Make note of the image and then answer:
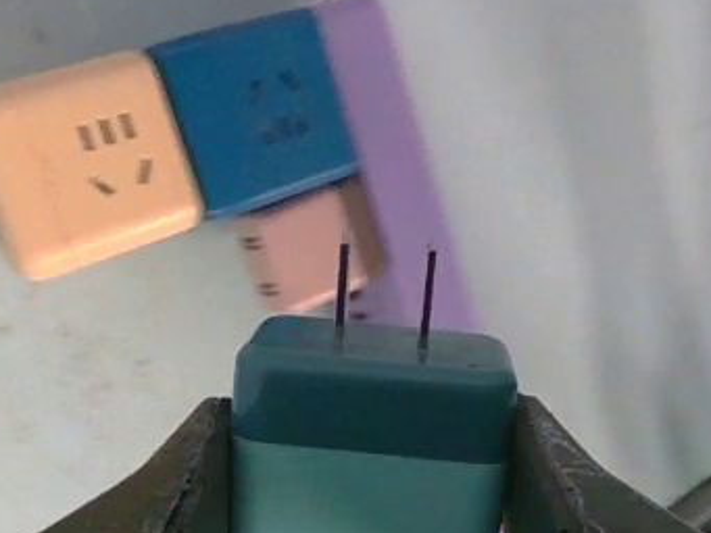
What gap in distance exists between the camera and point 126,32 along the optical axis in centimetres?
33.6

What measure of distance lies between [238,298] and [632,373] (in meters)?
0.242

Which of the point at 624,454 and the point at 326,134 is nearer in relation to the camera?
the point at 326,134

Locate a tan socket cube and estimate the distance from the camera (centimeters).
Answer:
(80, 188), 26.6 centimeters

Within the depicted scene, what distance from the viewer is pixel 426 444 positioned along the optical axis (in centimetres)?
12.6

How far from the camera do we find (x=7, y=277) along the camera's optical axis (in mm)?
317

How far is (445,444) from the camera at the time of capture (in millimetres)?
126

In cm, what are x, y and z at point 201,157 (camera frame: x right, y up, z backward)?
(-4.9, 3.5, -29.0)

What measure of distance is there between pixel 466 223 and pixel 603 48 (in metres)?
0.128

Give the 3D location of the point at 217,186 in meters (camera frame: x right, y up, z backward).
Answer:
(-0.044, 0.026, -0.294)

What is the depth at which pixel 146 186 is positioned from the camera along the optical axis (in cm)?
27.6

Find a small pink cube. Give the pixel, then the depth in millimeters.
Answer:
(301,252), 321 millimeters

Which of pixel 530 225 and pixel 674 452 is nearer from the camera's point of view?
pixel 530 225

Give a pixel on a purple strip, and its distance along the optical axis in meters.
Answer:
(388, 123), 0.336 meters

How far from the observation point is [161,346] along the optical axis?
0.347 metres

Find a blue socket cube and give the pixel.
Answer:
(259, 111)

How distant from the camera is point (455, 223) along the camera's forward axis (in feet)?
1.378

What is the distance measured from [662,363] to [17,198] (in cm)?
37.3

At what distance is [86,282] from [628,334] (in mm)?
295

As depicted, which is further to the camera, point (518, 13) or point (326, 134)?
point (518, 13)

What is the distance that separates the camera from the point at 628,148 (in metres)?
0.480

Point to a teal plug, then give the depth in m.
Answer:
[370, 484], 0.128 m
